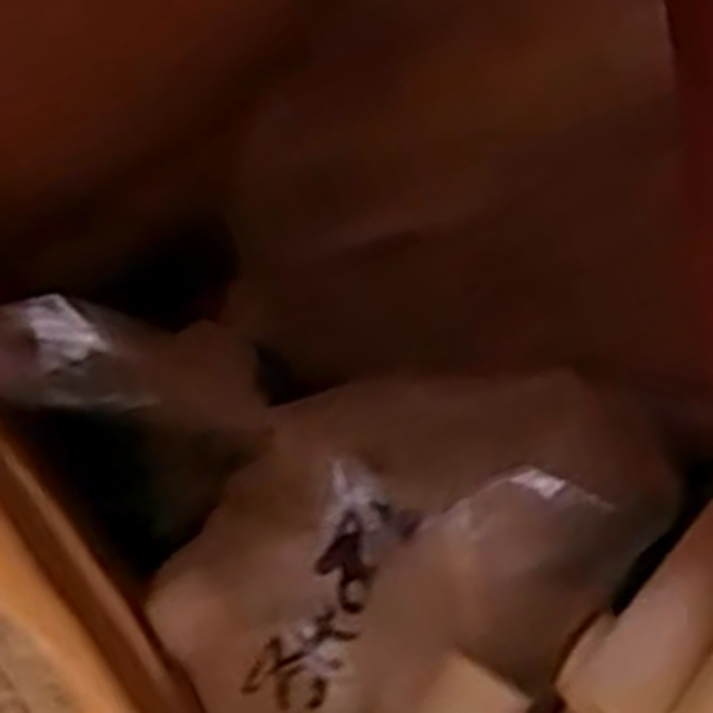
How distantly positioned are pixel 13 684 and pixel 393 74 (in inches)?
9.19

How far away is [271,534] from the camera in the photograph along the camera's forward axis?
0.365m

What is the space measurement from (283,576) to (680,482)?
11.0cm

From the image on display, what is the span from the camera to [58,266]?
16.56 inches

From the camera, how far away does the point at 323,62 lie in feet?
1.301

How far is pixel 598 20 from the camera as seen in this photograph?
13.93 inches

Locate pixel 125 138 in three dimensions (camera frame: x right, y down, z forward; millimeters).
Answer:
(-65, -62, 410)

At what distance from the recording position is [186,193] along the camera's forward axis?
0.417 metres

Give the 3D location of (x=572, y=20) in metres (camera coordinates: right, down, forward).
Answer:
(0.056, -0.087, 0.358)

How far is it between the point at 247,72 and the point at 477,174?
0.237 feet

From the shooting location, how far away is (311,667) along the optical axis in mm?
302

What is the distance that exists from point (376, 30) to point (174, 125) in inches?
2.59

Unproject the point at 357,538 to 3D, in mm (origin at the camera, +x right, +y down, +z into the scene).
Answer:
(0, 40, 306)

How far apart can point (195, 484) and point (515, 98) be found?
146mm

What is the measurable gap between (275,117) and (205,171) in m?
0.027

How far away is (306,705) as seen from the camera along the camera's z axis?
0.306 metres

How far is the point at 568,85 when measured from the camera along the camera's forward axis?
0.364m

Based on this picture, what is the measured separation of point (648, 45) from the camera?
34.6 cm
